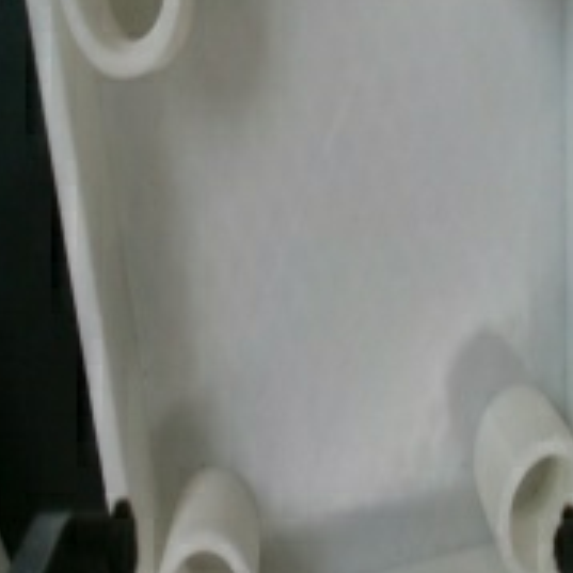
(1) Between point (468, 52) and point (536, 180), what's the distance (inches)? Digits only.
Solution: 1.4
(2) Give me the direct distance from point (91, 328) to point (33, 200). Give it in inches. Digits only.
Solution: 1.6
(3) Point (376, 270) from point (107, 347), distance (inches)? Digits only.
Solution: 3.5
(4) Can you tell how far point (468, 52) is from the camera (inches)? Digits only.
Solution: 6.5
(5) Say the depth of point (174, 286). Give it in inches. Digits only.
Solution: 7.0
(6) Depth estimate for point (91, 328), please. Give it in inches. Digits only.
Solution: 6.0
